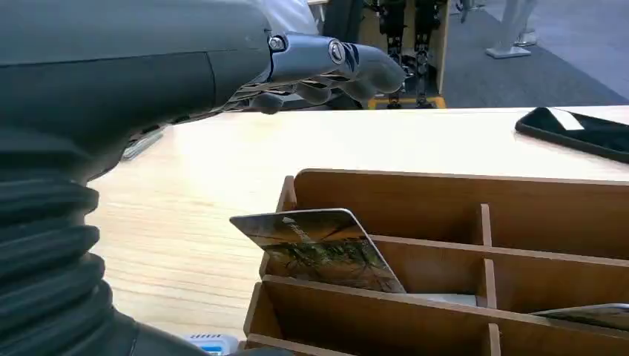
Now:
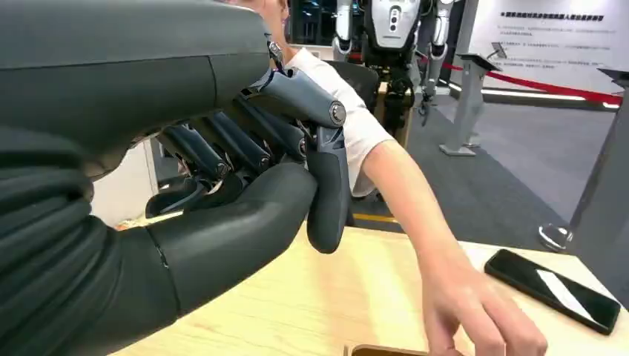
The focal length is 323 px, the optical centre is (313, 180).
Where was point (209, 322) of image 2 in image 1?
[208, 200]
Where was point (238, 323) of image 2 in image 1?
[237, 198]
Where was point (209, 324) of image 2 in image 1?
[208, 202]
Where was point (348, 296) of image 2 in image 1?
[353, 167]
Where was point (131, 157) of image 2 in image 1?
hidden
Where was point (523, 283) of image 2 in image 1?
[561, 134]
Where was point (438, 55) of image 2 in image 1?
out of view
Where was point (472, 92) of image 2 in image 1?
out of view
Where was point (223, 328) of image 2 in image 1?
[222, 204]
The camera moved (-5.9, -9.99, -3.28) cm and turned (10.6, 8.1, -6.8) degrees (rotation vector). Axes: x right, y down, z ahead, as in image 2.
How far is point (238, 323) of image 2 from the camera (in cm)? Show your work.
Match in image 1: (237, 198)
Lens distortion: small
Corrected for the turn = (237, 198) rotated by (-10.6, -8.1, 6.8) degrees = (179, 249)
Parallax in y = 249 - 323 = -74 px
Pixels from centre = 249 - 180 = 69 px
Depth = (focal length * move down - pixels from centre * move ahead) / parallax = (323 * (-9.99) - 69 * (-3.28)) / (-74) = (-3226.77 - (-226.32)) / (-74) = -3000.45 / (-74) = 40.5 cm
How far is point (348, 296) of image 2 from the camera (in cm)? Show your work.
Match in image 1: (353, 167)
Lens distortion: small
Corrected for the turn = (353, 167) rotated by (-10.6, -8.1, 6.8) degrees = (305, 229)
Parallax in y = 229 - 296 = -67 px
Pixels from centre = 229 - 180 = 49 px
Depth = (focal length * move down - pixels from centre * move ahead) / parallax = (323 * (-9.99) - 49 * (-3.28)) / (-67) = (-3226.77 - (-160.72)) / (-67) = -3066.05 / (-67) = 45.8 cm
